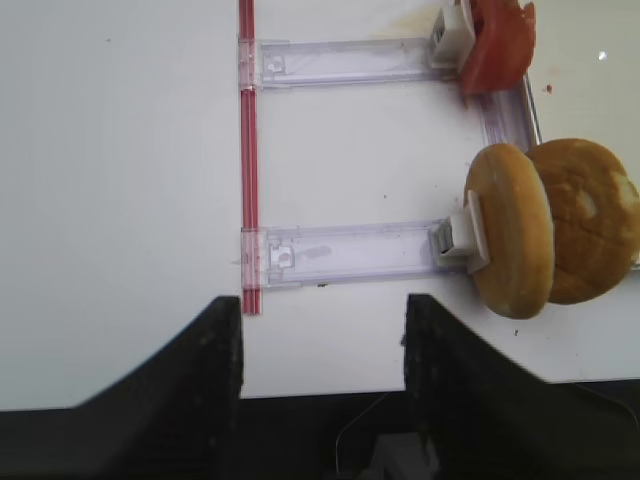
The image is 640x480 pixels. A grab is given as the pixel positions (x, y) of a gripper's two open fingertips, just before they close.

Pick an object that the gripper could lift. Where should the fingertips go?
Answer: [[449, 197], [559, 195]]

